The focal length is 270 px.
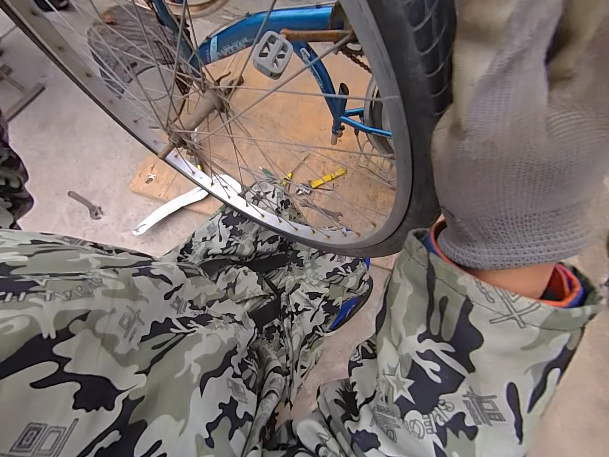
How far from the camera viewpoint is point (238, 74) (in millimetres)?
1227

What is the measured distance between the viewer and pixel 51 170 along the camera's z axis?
1137mm

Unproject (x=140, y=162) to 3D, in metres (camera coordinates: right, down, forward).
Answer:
(-0.697, -0.280, 1.128)

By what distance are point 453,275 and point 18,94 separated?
184.3cm

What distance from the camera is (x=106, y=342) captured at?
17.2cm

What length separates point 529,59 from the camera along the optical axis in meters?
0.08

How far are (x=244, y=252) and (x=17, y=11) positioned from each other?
470 mm

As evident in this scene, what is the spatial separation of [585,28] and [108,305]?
27.1 centimetres

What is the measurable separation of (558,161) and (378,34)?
91 millimetres

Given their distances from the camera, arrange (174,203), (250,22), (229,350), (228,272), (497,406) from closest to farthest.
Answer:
(497,406)
(229,350)
(228,272)
(250,22)
(174,203)

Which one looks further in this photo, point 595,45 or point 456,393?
point 456,393

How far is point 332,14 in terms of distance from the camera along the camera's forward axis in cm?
55.4

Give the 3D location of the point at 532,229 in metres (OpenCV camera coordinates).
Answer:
(0.094, 0.001, 0.109)

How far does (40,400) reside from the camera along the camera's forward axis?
0.13 m

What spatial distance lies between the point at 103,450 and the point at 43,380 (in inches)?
1.90

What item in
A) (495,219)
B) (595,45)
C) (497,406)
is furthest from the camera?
(497,406)

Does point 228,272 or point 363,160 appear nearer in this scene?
point 228,272

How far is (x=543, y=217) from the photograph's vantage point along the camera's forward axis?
105 millimetres

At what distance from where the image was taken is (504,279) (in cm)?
12.4

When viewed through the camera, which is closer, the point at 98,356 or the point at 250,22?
the point at 98,356

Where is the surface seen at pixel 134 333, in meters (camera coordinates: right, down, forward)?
(-0.127, 0.078, 0.199)

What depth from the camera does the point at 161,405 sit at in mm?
174
